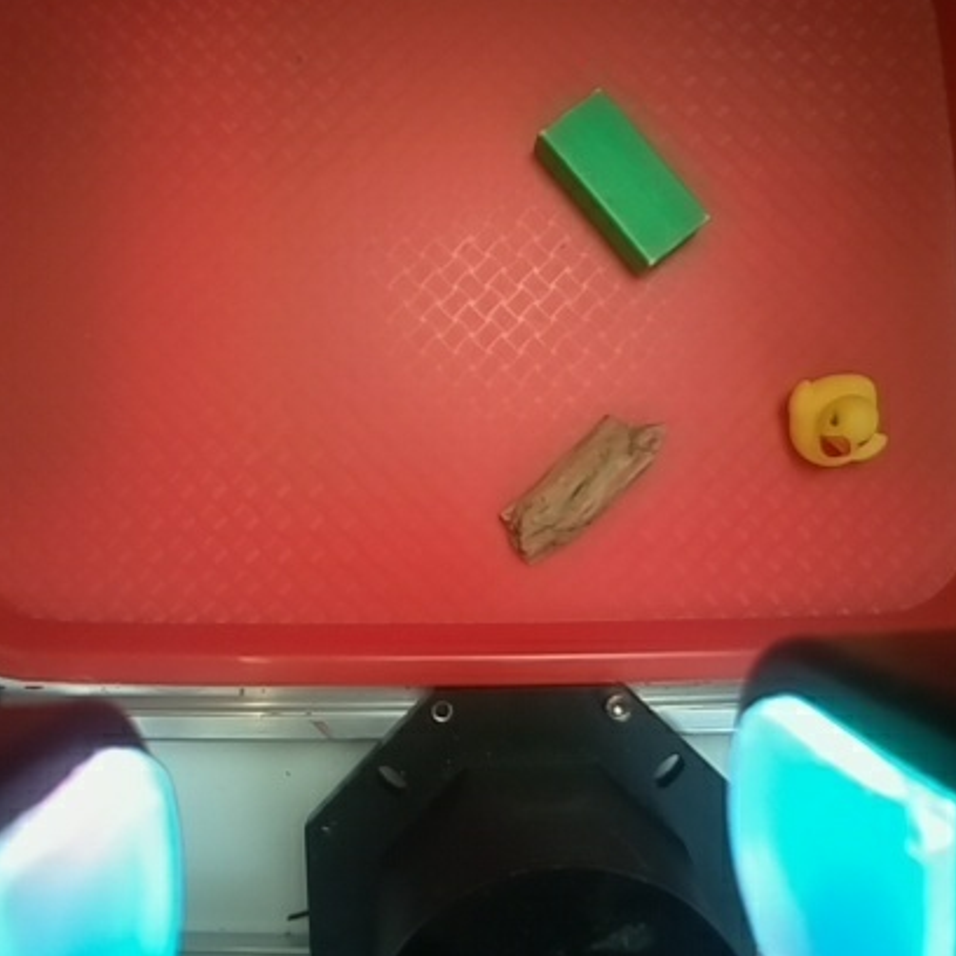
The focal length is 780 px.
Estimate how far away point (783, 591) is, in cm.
27.7
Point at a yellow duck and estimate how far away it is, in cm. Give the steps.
Position in the image: (835, 422)
Opposite edges: (789, 430), (879, 412)
Size in pixels = sqrt((879 - 789)^2 + (430 - 412)^2) = 92 px
Physical size: about 3.1 cm
Distance from the camera = focal length * physical size / size in pixels = 780 * 3.1 / 92 = 26.3 cm
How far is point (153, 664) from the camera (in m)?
0.26
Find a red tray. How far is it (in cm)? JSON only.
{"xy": [216, 296], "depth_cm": 27.2}
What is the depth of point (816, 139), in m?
0.29
